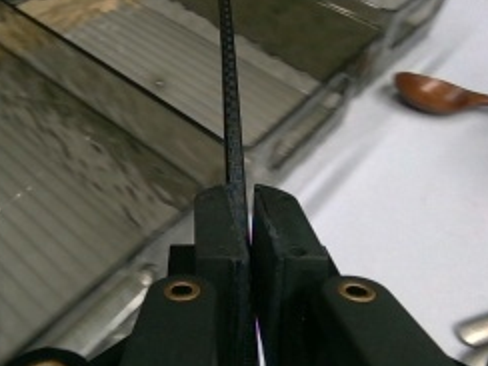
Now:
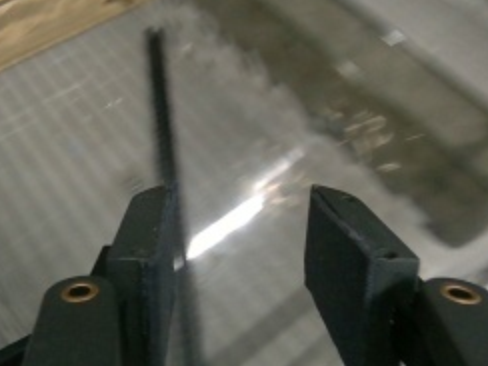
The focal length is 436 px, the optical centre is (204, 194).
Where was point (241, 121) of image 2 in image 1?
[47, 163]
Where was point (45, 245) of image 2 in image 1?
out of view
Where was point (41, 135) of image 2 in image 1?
out of view
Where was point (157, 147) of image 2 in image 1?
out of view
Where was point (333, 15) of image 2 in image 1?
[86, 68]
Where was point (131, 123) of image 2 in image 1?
out of view
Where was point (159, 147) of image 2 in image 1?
out of view
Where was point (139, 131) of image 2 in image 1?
out of view
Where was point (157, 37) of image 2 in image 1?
out of view
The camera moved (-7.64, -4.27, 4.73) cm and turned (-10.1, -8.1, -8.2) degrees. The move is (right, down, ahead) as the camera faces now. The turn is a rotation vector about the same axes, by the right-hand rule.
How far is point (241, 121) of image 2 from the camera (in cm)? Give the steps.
In image 1: (47, 163)
Lens distortion: small
Corrected for the turn = (47, 163) rotated by (10.1, 8.1, 8.2) degrees = (121, 69)
Disparity in x = 121 - 241 = -120 px
Pixels from centre = 121 - 204 = -83 px
Depth = (focal length · move right - pixels from centre · move ahead) / disparity = (436 · (-7.64) - (-83) · 4.73) / (-120) = (-3331.04 - (-392.59)) / (-120) = -2938.45 / (-120) = 24.5 cm
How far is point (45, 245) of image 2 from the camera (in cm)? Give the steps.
In image 1: out of view, so can't triangulate
Depth ≈ 21.2 cm
